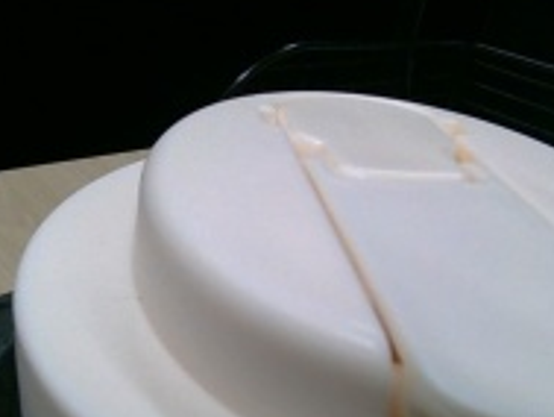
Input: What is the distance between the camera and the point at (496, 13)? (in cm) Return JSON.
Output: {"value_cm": 159.3}
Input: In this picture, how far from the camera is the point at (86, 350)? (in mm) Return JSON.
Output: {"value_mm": 63}
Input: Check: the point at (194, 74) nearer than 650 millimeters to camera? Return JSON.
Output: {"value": false}
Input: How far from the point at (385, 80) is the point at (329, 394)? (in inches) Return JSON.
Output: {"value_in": 65.9}
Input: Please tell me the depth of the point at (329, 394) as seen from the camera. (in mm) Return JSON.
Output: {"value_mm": 54}
